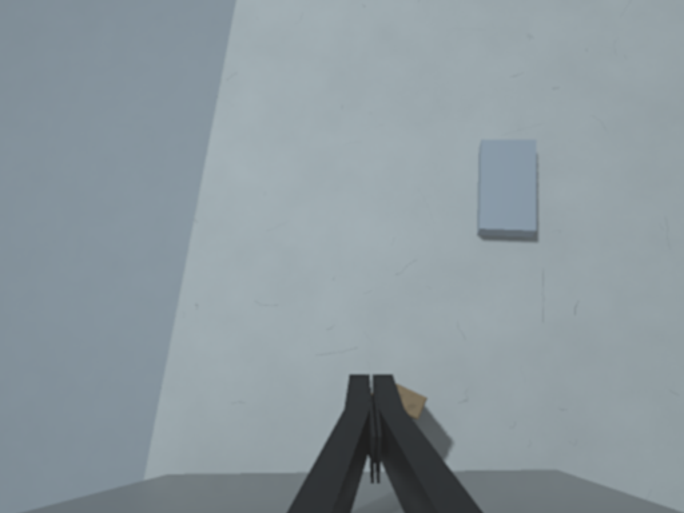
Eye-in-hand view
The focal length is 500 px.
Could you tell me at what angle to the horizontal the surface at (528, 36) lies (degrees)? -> 0
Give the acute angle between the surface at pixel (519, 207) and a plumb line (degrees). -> 90
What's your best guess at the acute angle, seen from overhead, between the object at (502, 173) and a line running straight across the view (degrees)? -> 85
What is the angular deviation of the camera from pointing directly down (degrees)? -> 19
